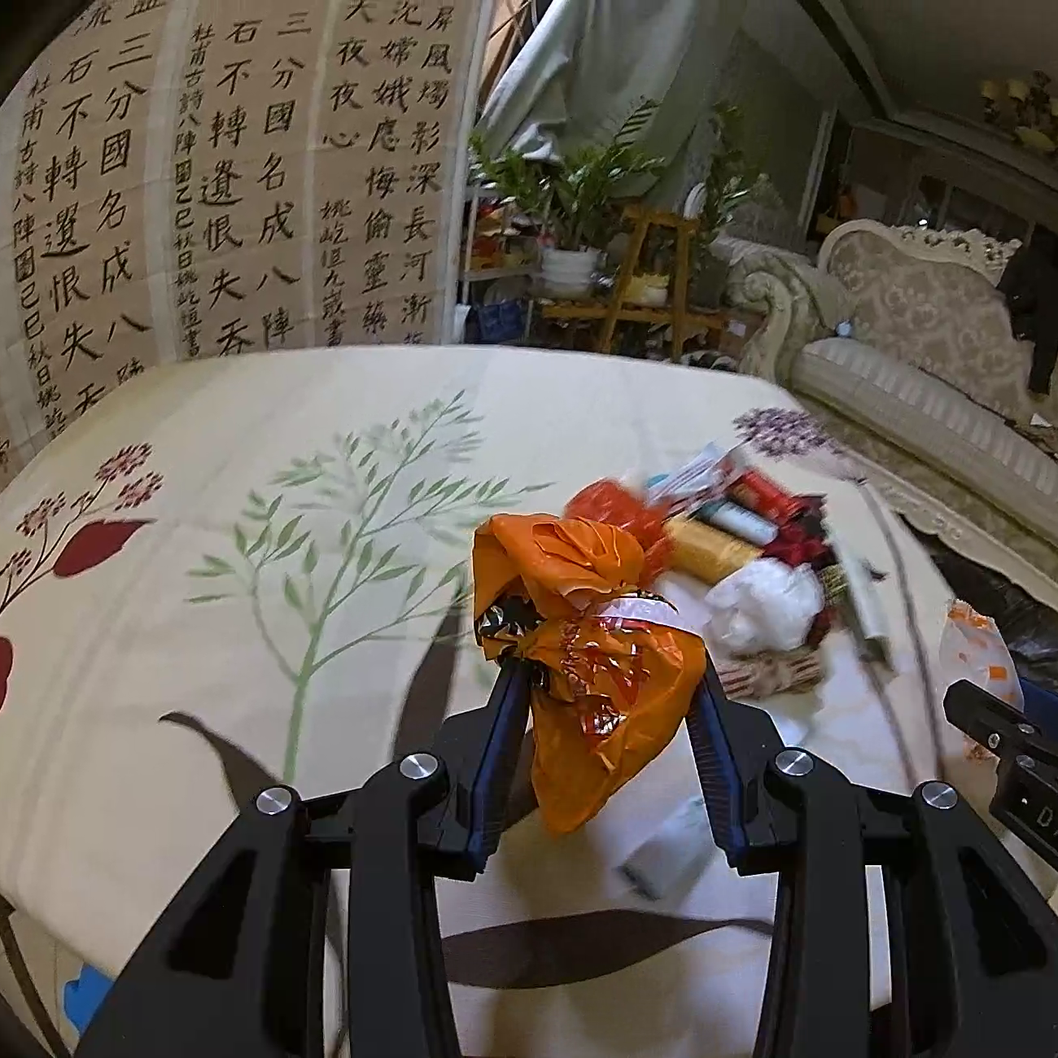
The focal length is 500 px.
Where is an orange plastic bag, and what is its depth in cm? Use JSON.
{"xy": [555, 582], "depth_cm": 11.5}
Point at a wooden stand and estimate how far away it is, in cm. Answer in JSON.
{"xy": [614, 313], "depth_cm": 118.5}
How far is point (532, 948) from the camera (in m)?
0.11
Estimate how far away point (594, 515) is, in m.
0.20
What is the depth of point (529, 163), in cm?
100.6
